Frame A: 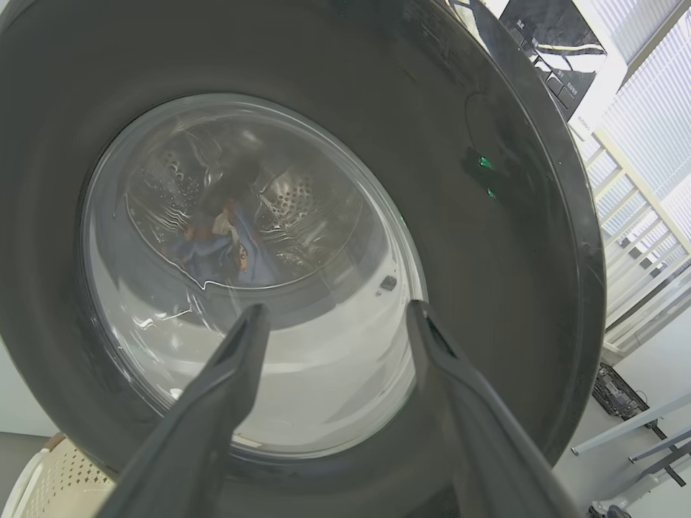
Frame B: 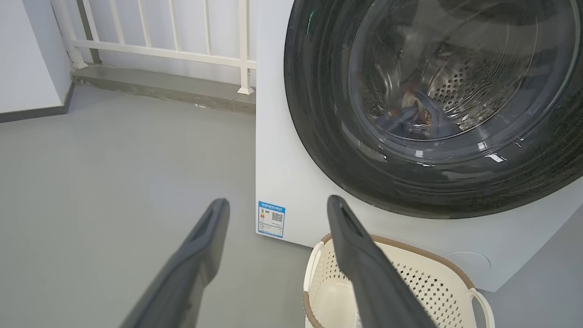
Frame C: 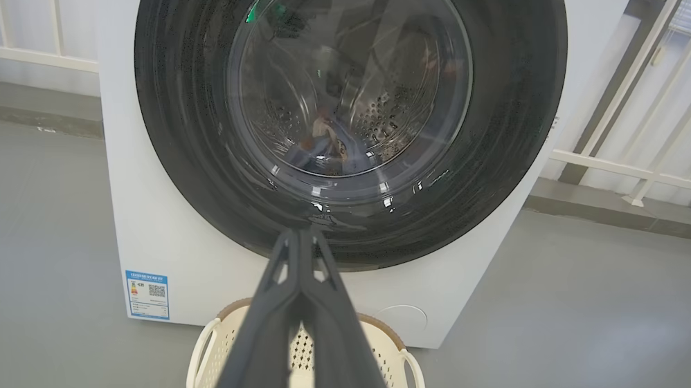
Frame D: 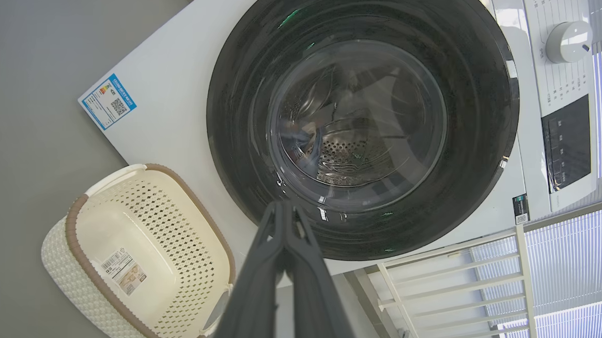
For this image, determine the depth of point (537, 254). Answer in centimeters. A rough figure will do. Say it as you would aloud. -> one hundred twenty-one centimetres
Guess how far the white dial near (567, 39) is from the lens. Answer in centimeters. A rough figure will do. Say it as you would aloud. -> thirty-three centimetres
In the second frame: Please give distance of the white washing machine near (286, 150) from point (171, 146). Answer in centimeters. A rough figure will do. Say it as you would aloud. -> sixty-nine centimetres
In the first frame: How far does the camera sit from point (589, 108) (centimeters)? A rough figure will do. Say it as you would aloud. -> thirty-seven centimetres
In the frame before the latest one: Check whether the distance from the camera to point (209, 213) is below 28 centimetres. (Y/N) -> N
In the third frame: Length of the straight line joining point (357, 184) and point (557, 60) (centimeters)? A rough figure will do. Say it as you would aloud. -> twenty-seven centimetres
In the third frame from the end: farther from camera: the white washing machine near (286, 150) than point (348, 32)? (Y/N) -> Y
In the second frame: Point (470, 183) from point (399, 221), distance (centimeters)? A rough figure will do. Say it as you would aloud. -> fifteen centimetres
